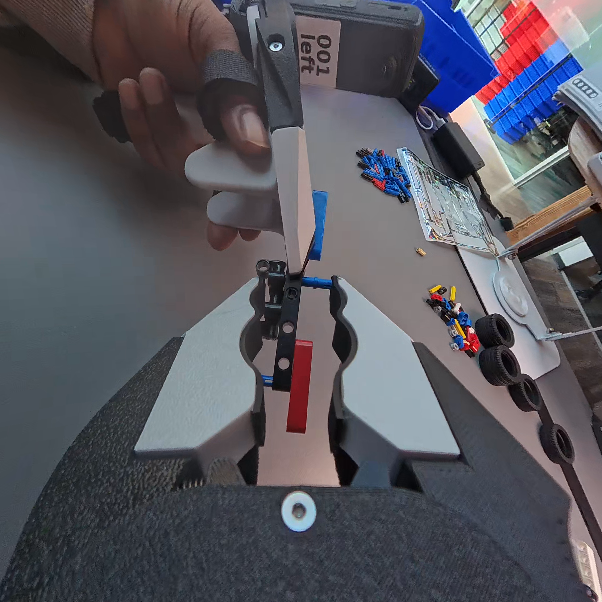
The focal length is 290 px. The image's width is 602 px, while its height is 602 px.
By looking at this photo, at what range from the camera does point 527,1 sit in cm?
377.6

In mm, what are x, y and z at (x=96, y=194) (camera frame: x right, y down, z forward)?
(-128, -66, 183)

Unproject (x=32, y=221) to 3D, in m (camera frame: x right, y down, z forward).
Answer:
(-0.146, -0.043, 0.159)

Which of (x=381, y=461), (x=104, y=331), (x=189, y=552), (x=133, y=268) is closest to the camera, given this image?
(x=189, y=552)

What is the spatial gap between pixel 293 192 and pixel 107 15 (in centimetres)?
14.4

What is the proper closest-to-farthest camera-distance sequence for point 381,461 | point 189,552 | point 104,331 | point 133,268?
point 189,552 < point 381,461 < point 104,331 < point 133,268

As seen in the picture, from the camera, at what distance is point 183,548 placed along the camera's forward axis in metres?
0.044

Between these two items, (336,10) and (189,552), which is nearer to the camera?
(189,552)

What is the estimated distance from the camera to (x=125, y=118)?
6.42 inches

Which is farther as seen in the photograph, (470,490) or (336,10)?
(336,10)

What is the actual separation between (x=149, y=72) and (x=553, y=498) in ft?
1.594

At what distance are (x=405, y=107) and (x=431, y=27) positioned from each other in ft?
0.362

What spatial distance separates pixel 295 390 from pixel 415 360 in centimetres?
5.5

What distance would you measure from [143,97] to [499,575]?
0.720 ft

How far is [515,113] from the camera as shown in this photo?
155.54 inches

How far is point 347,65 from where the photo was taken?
0.195 m

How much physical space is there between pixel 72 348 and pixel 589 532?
51.5 cm

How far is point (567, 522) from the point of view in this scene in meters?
0.295

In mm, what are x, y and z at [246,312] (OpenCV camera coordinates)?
(-20, 4, 105)

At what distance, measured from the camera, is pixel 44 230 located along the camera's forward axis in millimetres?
160

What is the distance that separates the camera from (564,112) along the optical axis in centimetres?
410.8

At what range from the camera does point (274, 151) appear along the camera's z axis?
0.131 metres

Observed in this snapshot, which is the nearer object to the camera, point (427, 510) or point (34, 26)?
point (427, 510)
